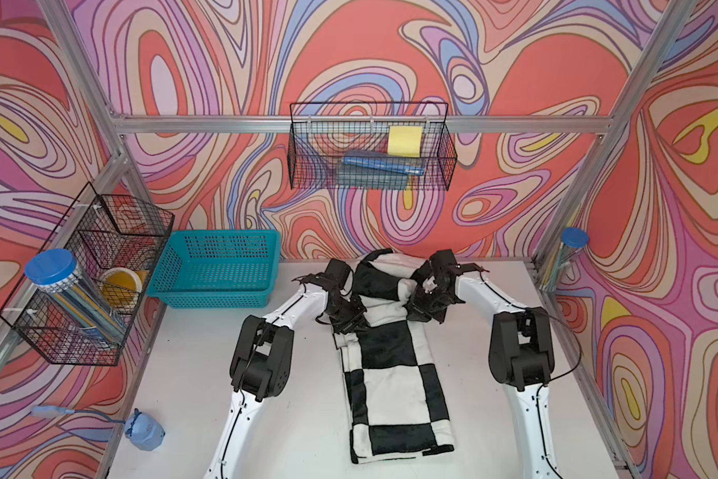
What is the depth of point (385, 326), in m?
1.048
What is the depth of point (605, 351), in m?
0.963
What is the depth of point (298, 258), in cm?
126.5
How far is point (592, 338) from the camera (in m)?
1.018
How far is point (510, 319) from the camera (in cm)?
65.4
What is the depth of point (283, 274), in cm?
126.8
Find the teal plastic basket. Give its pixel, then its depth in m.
(205, 269), 1.209 m
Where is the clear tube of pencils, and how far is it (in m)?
(573, 240), 1.054 m
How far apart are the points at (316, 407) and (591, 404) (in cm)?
67.4
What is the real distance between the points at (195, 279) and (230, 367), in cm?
58.4
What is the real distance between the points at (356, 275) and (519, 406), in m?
0.593
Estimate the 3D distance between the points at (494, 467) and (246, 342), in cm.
61.5
